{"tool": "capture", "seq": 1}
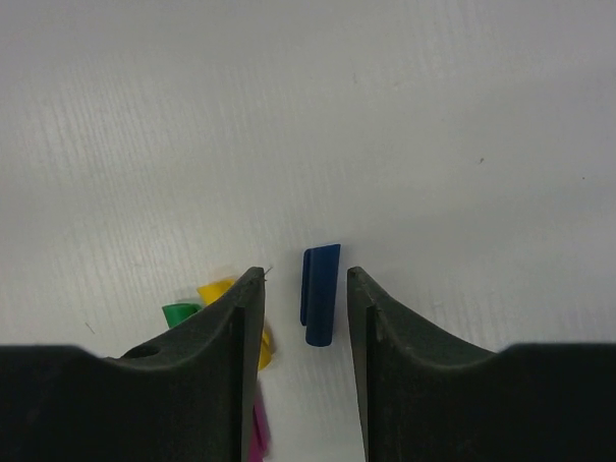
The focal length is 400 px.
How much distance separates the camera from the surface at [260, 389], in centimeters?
~17.1 cm.

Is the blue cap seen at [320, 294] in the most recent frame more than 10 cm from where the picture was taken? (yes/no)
Yes.

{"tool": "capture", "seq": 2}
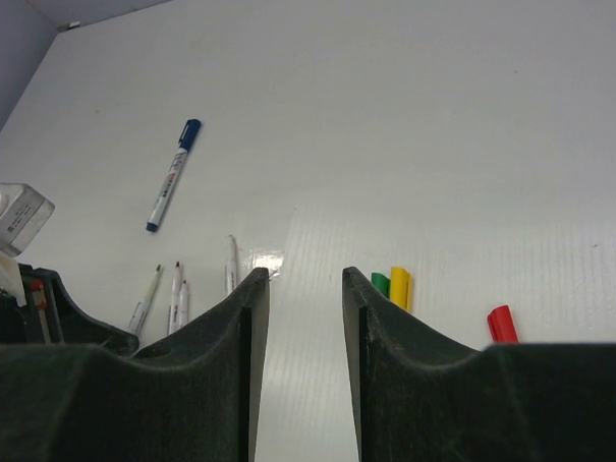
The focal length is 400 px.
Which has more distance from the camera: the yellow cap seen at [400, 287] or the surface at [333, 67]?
The surface at [333, 67].

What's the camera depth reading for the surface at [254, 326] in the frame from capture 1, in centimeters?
~11.9 cm.

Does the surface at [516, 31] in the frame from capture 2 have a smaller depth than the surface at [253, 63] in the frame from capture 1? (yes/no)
No.

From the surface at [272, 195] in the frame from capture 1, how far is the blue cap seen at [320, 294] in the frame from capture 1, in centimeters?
~4.5 cm.

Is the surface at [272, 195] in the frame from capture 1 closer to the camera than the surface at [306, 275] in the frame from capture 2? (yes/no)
Yes.

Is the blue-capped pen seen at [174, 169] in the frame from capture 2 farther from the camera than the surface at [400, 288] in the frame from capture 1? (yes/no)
Yes.

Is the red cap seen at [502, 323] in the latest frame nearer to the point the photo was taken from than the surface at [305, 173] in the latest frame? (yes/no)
Yes.

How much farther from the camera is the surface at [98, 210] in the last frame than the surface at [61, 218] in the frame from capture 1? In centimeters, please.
29.5 cm.

